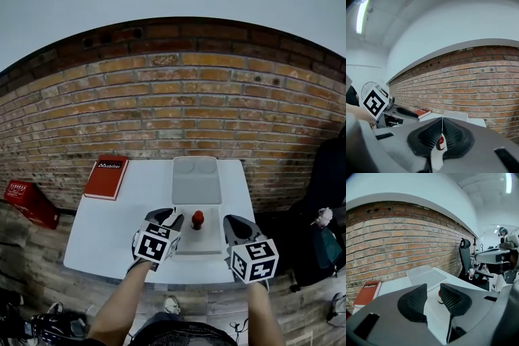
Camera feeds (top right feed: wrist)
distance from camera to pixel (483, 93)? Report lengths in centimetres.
Close to 33.7 cm.
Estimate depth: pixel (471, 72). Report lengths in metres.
Maybe 0.401 m.
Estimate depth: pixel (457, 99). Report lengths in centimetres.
Somewhere near 47.7 cm.
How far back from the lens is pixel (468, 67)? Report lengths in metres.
It's 0.414 m away.
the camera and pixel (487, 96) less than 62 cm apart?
Yes.
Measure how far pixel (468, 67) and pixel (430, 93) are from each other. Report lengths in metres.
Looks like 0.516 m.
